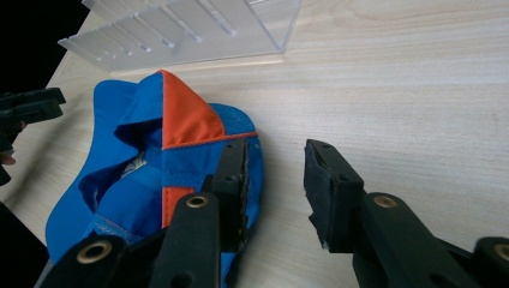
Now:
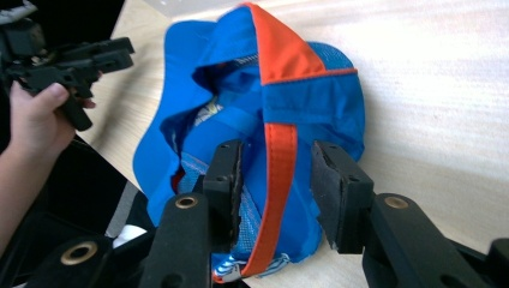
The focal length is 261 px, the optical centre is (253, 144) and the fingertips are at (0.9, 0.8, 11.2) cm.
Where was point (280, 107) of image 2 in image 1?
[178, 171]
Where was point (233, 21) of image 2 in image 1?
[152, 84]
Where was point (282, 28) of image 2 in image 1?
[190, 95]
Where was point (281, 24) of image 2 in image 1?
[190, 91]
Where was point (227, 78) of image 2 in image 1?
[153, 135]
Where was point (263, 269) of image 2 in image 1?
out of view
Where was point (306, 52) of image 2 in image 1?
[209, 118]
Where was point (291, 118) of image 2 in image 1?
[189, 181]
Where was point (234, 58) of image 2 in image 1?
[153, 118]
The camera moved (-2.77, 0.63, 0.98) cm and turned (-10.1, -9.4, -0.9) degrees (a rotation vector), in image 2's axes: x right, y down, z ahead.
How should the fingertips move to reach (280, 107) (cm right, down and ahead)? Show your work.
Match in image 1: (178, 171)
Lens distortion: small
Without the rotation = (178, 171) rotated by (10.1, 9.4, 0.9) degrees = (223, 124)
Parallax in x = 223 − 280 = -57 px
Pixels from centre = 223 − 253 = -30 px
Depth = (focal length × move right − pixels from centre × move ahead) / parallax = (261 × (-2.77) − (-30) × 0.98) / (-57) = (-722.97 − (-29.4)) / (-57) = -693.57 / (-57) = 12.2 cm
Right of the camera = (x − centre x) × depth / focal length = (280 − 253) × 12.2 / 261 = 1.3 cm
Down from the camera = (y − centre y) × depth / focal length = (107 − 144) × 12.2 / 261 = -1.7 cm
Offset = (right, down, depth) − fingertips = (1.3, -1.7, 12.2) − (0.9, 0.8, 11.2) = (0.4, -2.5, 1.0) cm
Would closing now pinch that exact spot? no
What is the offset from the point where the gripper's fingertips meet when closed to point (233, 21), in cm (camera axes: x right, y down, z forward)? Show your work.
Match in image 1: (152, 84)
Lens distortion: small
Without the rotation = (152, 84) rotated by (10.1, 9.4, 0.9) degrees = (196, 36)
Parallax in x = 196 − 233 = -37 px
Pixels from centre = 196 − 253 = -57 px
Depth = (focal length × move right − pixels from centre × move ahead) / parallax = (261 × (-2.77) − (-57) × 0.98) / (-37) = (-722.97 − (-55.86)) / (-37) = -667.11 / (-37) = 18.0 cm
Right of the camera = (x − centre x) × depth / focal length = (233 − 253) × 18.0 / 261 = -1.4 cm
Down from the camera = (y − centre y) × depth / focal length = (21 − 144) × 18.0 / 261 = -8.5 cm
Offset = (right, down, depth) − fingertips = (-1.4, -8.5, 18.0) − (0.9, 0.8, 11.2) = (-2.3, -9.3, 6.8) cm
Would closing now pinch that exact spot? no
